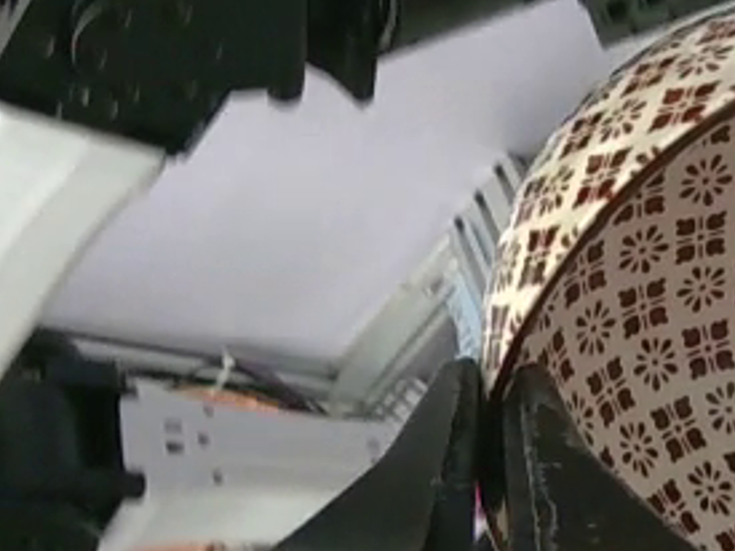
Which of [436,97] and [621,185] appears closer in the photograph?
[621,185]

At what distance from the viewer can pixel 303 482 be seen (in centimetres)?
52.6

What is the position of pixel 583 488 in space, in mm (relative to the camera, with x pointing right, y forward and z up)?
(19, 89, -18)

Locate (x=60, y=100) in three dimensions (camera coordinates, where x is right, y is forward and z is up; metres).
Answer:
(-0.078, 0.278, 0.045)

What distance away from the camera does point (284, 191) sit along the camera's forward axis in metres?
0.818

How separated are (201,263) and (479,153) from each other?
0.238m

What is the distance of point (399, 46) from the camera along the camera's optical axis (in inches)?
11.23

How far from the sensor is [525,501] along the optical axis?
88 millimetres

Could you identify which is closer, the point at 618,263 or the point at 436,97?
the point at 618,263

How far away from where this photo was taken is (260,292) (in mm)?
899

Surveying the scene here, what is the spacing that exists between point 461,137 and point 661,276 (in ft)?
2.130

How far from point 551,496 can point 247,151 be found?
708 millimetres

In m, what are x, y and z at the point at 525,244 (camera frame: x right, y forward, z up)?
(0.021, 0.138, 0.004)

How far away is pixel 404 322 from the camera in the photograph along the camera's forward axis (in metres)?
0.913

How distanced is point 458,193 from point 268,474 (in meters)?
0.406

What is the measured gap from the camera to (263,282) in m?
0.891

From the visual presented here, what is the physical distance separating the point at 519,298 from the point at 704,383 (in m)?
0.071

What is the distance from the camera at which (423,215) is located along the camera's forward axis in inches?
34.47

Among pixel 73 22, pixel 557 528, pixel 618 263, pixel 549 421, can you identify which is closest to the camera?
pixel 557 528

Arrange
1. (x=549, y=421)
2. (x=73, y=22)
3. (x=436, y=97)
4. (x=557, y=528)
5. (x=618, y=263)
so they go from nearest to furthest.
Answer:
(x=557, y=528) → (x=549, y=421) → (x=618, y=263) → (x=73, y=22) → (x=436, y=97)

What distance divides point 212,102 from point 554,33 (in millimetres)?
524

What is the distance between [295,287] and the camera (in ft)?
2.976
